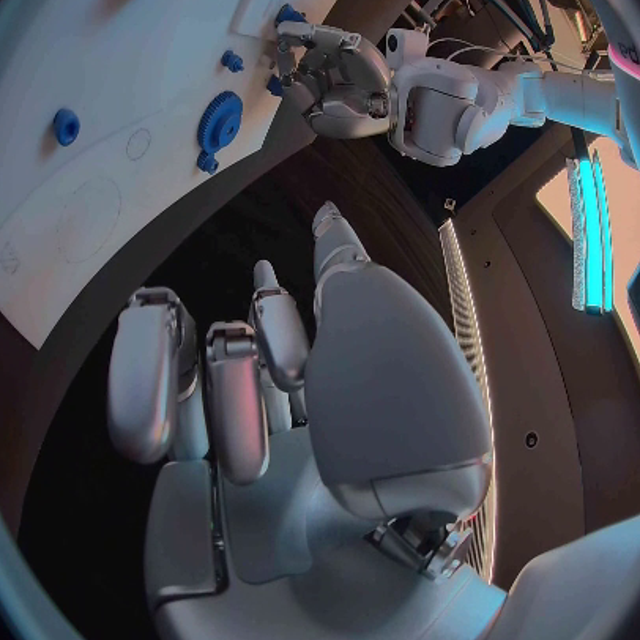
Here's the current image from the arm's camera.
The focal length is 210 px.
So which is further, the spot at pixel (x=161, y=221) or the spot at pixel (x=175, y=178)? -> spot at pixel (x=161, y=221)
How much is the distance from the spot at pixel (x=251, y=123) to the spot at pixel (x=161, y=221) (m)? -> 0.169
Based on this photo, what's the distance between the spot at pixel (x=175, y=178) and the spot at pixel (x=219, y=100) (m)? -> 0.085
the spot at pixel (x=251, y=123) vs the spot at pixel (x=216, y=103), which is further away -> spot at pixel (x=251, y=123)
